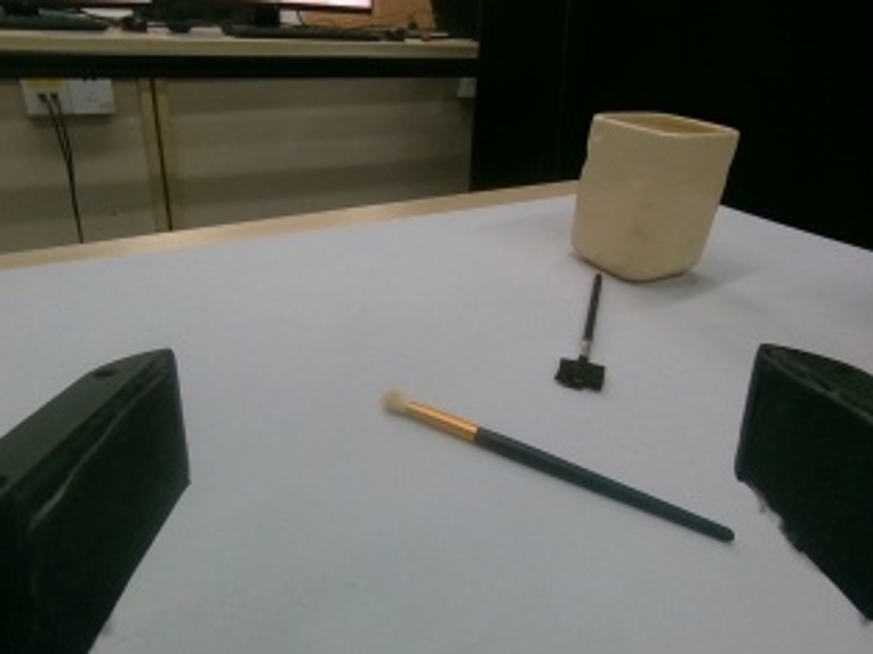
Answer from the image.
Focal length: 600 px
Do you know how wide the pale beige cup is?
About 9.8 centimeters.
What's the distance to the makeup brush seen at (461, 428) from the camera position?
It's about 27.7 centimeters away.
How far off is the pale beige cup from whoever took this picture?
Around 40.2 centimeters.
How far is it from the pale beige cup seen at (660, 156) over to the makeup brush seen at (461, 428)?
I get 25.1 centimeters.
